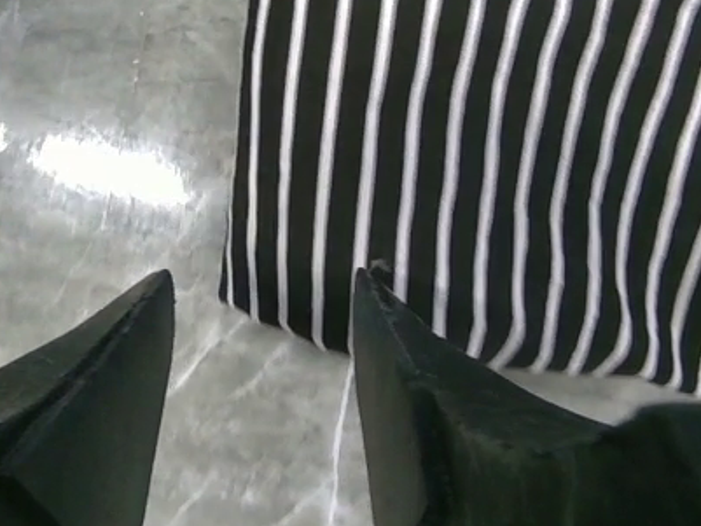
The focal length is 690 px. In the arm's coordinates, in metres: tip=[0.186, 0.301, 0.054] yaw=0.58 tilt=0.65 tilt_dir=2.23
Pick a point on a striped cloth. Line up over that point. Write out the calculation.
Striped cloth: at (537, 63)
Going straight down, the gripper lands at: (277, 241)
Gap right in the image ≈ 0.066 m
Gap up in the image ≈ 0.049 m
Image right, in the arm's axes = (cos(yaw), sin(yaw)) = (cos(0.58), sin(0.58)) = (0.836, 0.548)
Image up, in the arm's axes = (-sin(yaw), cos(yaw)) = (-0.548, 0.836)
Move = gap right * image right + gap up * image up = 0.066 * (0.836, 0.548) + 0.049 * (-0.548, 0.836) = (0.028, 0.077) m
Target = tip + move = (0.186, 0.301) + (0.028, 0.077) = (0.214, 0.378) m
Length of the move = sqrt(0.028^2 + 0.077^2) = 0.082 m
Lined up before moving (within 0.02 m)? 0.082 >= 0.02, so no
